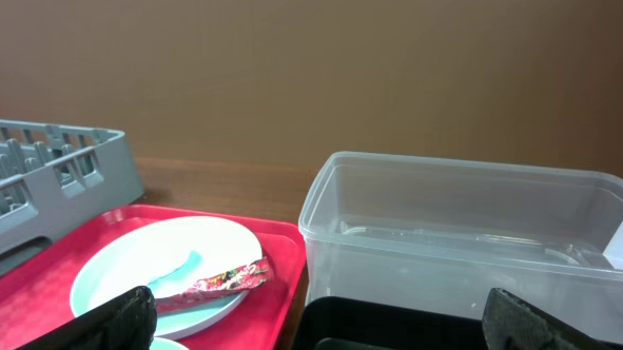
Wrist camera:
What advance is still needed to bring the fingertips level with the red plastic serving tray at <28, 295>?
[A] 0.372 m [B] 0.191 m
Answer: B
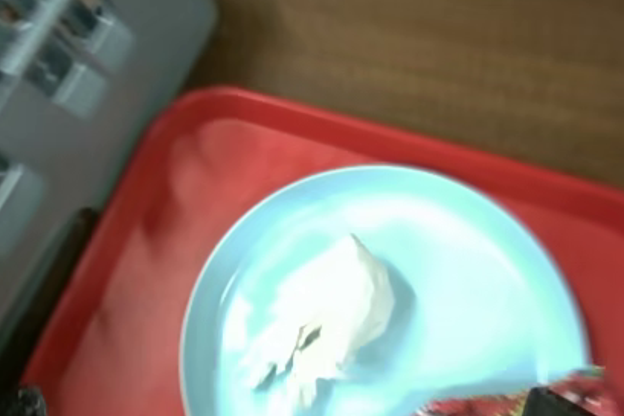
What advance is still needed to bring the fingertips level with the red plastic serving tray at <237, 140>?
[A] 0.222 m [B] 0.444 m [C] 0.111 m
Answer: A
